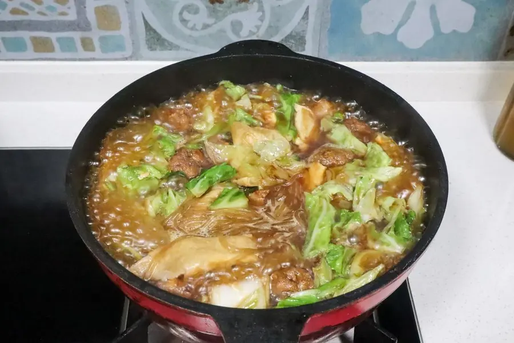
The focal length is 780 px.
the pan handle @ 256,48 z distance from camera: 29.1 in
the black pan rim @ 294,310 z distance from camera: 21.5 in
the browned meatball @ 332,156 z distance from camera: 27.6 in
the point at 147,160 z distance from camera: 28.0 in
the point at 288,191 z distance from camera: 26.7 in
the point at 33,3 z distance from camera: 31.7 in
